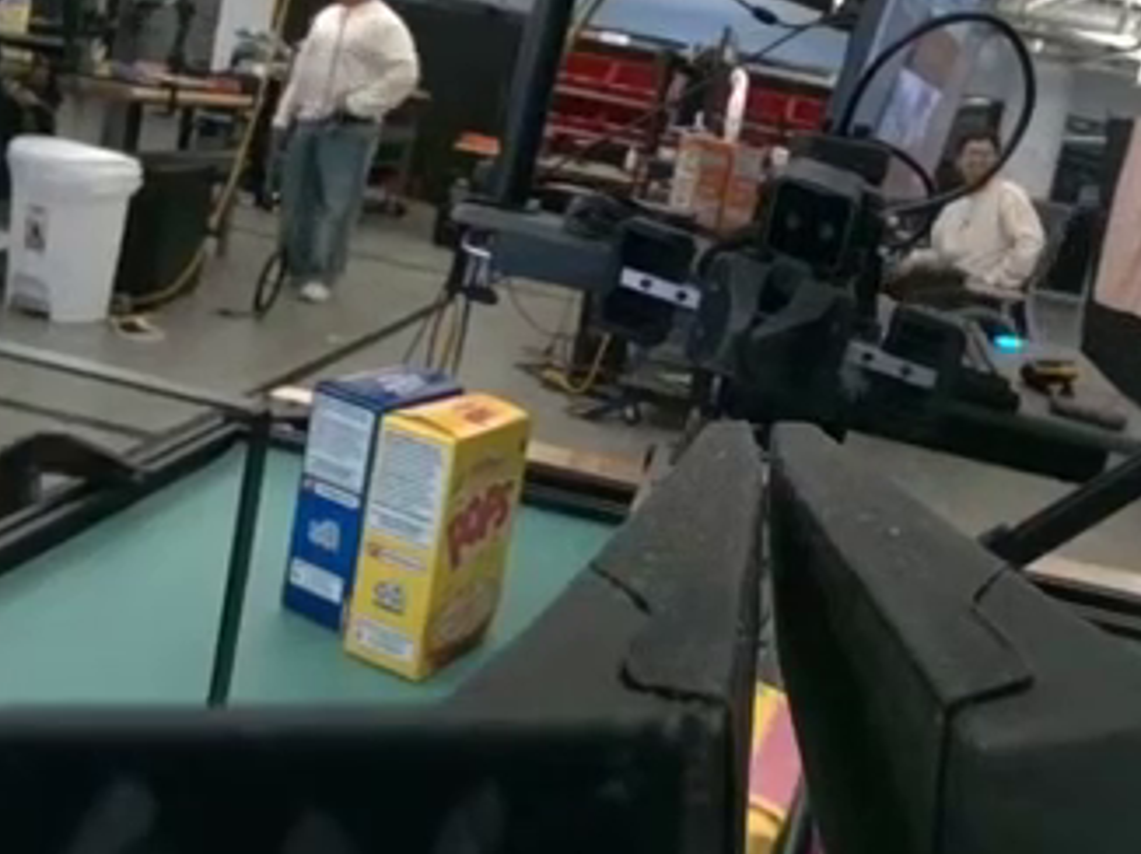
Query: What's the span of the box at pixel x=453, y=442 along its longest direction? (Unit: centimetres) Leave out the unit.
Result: 13.3
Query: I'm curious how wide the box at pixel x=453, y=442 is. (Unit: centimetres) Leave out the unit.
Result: 7.2
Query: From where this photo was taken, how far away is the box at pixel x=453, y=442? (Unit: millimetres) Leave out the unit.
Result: 520
